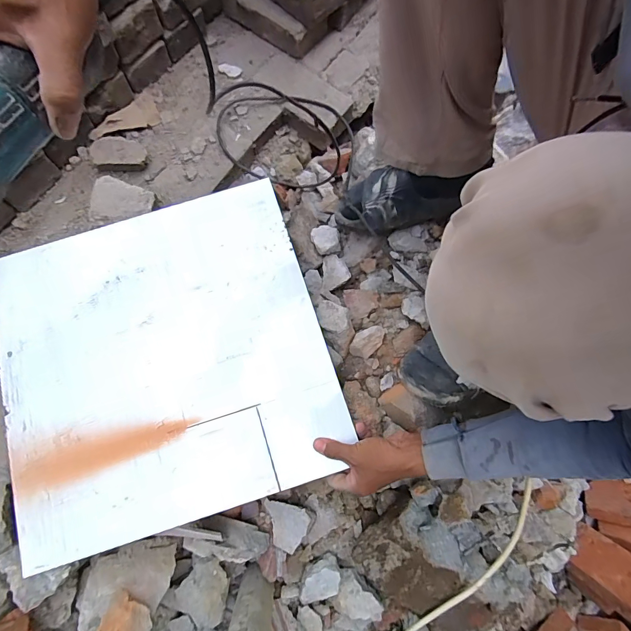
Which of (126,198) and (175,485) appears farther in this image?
(126,198)

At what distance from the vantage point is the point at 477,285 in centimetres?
16.6

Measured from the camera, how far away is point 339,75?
86.4cm

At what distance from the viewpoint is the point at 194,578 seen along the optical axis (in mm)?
587

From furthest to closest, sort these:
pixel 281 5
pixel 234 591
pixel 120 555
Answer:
pixel 281 5 > pixel 234 591 > pixel 120 555

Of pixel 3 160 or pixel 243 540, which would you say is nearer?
pixel 3 160

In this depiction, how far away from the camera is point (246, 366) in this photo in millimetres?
572

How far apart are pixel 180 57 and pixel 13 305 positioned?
64.0cm

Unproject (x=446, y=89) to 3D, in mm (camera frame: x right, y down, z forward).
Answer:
(167, -287, 498)

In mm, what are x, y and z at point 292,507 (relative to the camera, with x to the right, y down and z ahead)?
(-40, 337, 630)

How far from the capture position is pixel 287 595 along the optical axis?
65.2cm

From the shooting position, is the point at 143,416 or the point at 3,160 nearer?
the point at 3,160

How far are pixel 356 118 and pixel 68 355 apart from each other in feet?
2.575

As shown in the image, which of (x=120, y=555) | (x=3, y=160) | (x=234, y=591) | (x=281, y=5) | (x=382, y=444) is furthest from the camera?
(x=281, y=5)

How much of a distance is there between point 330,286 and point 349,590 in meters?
0.547

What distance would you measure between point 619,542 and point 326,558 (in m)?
0.691

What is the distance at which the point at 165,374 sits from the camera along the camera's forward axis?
573 mm

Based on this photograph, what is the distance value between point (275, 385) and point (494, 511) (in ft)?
1.580

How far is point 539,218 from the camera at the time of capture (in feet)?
0.484

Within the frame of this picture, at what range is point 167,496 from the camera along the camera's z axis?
520 millimetres

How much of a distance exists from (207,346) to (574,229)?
0.523 m

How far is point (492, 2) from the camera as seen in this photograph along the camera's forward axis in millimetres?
391

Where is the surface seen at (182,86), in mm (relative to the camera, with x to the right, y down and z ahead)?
(-287, -491, 834)
